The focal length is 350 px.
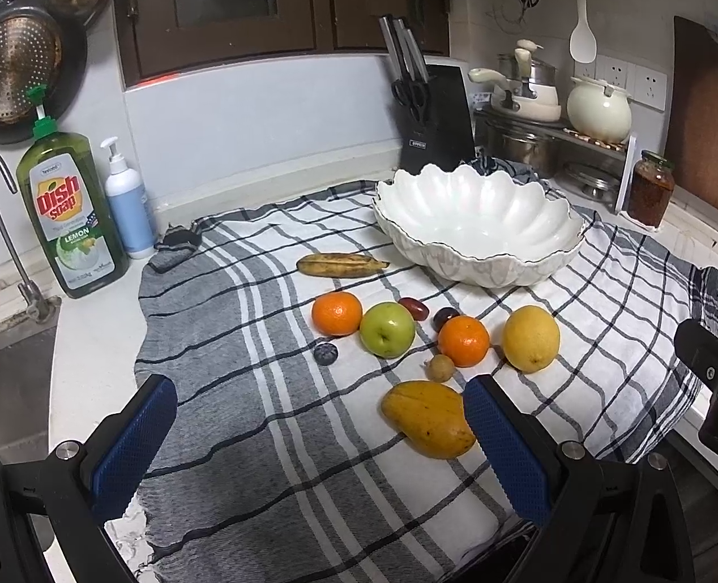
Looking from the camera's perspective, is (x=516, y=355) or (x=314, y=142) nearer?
(x=516, y=355)

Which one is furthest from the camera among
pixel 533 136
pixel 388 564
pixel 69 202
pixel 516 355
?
pixel 533 136

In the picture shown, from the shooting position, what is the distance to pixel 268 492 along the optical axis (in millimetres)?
204

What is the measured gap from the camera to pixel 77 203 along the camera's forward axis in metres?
0.318

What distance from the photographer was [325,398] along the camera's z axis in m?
0.273

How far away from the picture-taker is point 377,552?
0.569 feet

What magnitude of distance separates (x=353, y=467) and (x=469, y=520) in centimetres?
9.2

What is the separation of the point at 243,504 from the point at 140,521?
7.9 centimetres

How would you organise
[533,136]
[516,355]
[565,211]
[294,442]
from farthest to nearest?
[533,136] → [565,211] → [516,355] → [294,442]

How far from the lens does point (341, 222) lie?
0.516 m

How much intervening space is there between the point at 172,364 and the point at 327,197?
0.391m

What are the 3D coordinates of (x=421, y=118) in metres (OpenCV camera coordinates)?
(0.127, -0.328, 0.604)

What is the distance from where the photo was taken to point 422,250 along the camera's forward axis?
0.353m

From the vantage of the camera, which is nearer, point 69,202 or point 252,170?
point 69,202

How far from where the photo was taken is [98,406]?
24.7cm

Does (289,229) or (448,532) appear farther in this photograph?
(289,229)

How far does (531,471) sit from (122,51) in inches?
26.24

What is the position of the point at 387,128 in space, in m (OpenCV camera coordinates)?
(0.067, -0.345, 0.683)

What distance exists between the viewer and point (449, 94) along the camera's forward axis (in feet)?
1.886

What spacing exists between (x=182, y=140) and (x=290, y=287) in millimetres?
314

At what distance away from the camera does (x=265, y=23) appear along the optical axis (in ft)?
1.573

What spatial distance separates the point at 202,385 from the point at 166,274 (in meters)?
0.202

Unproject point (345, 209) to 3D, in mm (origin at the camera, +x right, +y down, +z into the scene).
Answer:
(-21, -133, 554)
